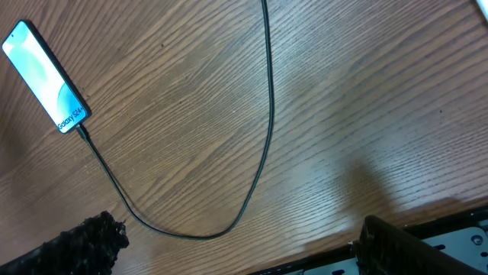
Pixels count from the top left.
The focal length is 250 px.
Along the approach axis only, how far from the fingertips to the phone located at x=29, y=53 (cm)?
30.3 centimetres.
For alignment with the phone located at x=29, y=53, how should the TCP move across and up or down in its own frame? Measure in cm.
It's 31.4 centimetres to the left and 3.2 centimetres up in the gripper's frame.
